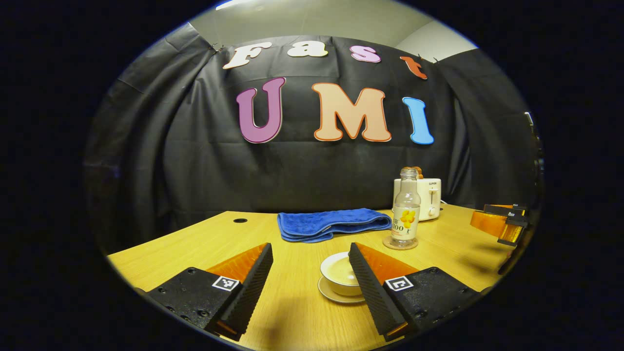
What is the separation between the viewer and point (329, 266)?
0.166 meters

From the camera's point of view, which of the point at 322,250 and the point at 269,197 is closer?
the point at 322,250

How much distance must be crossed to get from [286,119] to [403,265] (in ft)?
2.222

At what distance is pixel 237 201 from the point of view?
0.660 meters

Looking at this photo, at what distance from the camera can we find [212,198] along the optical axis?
0.645 m

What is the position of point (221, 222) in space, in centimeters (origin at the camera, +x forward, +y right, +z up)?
(50.5, -33.6, -18.9)

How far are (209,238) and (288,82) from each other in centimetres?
79.2

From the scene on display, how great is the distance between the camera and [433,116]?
0.596 meters

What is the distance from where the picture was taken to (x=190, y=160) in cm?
59.2

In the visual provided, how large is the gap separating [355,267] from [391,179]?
621 millimetres

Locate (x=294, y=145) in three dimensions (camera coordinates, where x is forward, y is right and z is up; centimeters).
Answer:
(63.3, -6.6, 15.5)

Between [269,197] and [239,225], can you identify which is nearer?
[239,225]

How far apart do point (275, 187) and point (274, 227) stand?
218 millimetres

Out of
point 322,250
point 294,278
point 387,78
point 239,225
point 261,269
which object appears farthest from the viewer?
point 387,78

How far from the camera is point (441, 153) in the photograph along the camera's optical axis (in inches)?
23.52

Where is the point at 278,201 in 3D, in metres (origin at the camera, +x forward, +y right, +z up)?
(0.660, -0.138, -0.112)

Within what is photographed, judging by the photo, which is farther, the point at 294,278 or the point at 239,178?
the point at 239,178

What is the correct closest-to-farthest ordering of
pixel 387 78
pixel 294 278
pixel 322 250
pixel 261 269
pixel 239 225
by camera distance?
pixel 261 269
pixel 294 278
pixel 322 250
pixel 239 225
pixel 387 78

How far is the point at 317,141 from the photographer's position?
0.630 meters

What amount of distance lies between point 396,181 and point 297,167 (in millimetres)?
441

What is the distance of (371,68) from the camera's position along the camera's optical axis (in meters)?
0.610

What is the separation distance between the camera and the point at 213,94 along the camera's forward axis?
1.977 feet

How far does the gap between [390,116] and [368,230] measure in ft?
1.904
